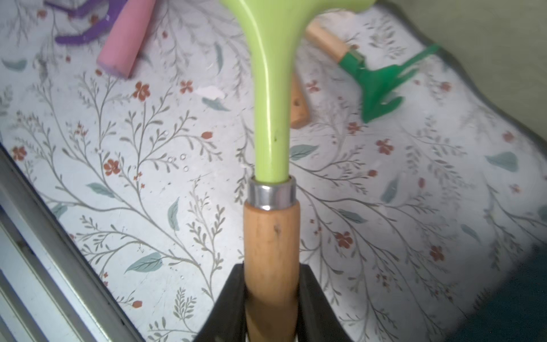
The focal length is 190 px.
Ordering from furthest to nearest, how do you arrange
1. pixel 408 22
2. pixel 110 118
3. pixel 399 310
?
pixel 408 22, pixel 110 118, pixel 399 310

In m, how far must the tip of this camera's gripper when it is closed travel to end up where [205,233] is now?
0.107

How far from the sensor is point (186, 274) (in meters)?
0.176

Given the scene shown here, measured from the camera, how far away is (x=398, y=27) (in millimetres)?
219

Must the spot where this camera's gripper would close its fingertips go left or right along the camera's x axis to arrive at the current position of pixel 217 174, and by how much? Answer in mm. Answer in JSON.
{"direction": "left", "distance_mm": 54}

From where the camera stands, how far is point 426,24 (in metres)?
0.173

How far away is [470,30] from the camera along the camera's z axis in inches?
5.88

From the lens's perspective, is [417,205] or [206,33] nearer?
[417,205]

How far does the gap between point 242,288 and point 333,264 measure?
0.426ft

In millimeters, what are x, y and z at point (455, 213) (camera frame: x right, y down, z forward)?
(181, 42, 187)

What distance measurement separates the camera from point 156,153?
19.2cm

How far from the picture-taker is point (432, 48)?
0.213 meters

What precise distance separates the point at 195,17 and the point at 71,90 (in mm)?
150

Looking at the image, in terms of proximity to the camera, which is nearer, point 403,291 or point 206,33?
point 403,291

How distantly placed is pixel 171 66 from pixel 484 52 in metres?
0.285

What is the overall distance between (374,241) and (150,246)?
0.212 meters

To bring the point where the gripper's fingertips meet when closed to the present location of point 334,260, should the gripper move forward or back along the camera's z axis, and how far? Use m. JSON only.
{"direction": "forward", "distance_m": 0.084}

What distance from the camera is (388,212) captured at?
7.35 inches

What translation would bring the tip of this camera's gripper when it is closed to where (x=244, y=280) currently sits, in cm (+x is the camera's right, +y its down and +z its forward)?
(-1.2, -0.7, -1.6)

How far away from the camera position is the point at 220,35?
21.2 cm

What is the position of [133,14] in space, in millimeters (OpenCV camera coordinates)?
(-137, -141, 189)

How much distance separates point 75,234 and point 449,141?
1.245 ft

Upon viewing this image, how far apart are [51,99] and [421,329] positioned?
41.7cm

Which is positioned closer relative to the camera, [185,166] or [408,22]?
[185,166]

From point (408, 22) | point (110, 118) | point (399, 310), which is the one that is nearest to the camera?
point (399, 310)

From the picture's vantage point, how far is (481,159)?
0.641ft

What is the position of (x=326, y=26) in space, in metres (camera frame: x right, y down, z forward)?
(0.063, -0.150, 0.217)
